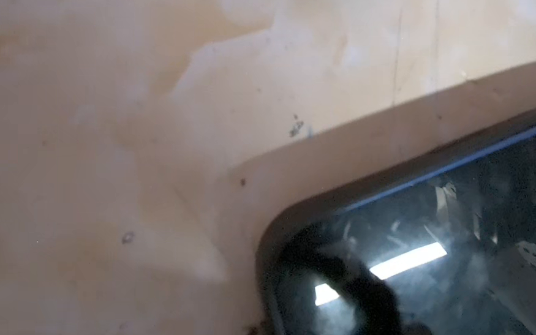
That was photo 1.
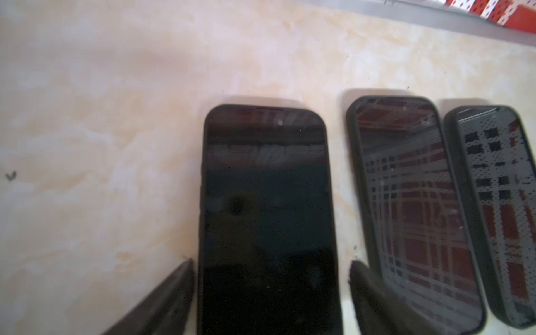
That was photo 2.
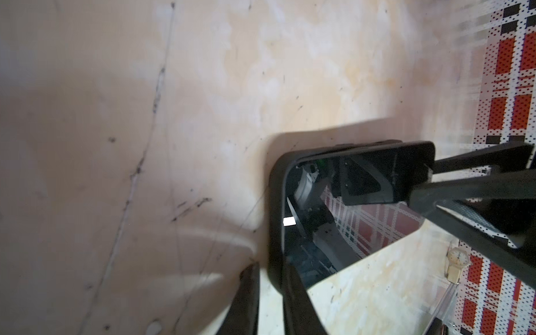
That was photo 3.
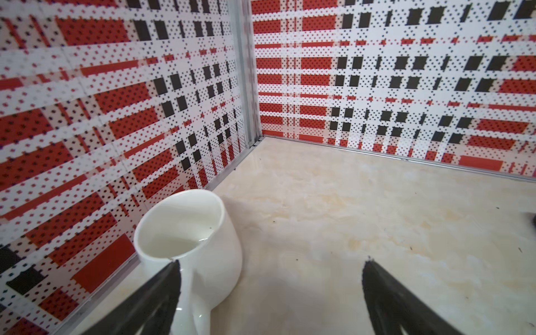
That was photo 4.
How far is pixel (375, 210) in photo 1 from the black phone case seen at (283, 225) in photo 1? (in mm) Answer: approx. 21 mm
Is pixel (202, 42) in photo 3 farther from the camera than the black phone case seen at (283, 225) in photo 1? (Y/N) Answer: N
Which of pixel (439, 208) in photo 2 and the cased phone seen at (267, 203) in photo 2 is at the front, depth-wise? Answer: the cased phone seen at (267, 203) in photo 2
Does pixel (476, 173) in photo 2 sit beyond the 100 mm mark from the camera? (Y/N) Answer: Y
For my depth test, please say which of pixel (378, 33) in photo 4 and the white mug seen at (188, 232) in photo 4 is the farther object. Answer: pixel (378, 33) in photo 4
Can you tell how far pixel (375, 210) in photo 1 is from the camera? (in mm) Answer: approx. 96 mm
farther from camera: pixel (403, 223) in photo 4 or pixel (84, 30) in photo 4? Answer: pixel (403, 223) in photo 4
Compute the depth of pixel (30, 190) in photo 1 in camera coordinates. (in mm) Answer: approx. 89 mm
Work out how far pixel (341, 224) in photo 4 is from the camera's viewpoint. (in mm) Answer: approx. 276 mm
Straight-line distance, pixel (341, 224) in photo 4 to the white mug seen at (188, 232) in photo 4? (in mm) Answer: approx. 210 mm
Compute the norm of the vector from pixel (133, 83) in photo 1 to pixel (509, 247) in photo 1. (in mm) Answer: approx. 102 mm
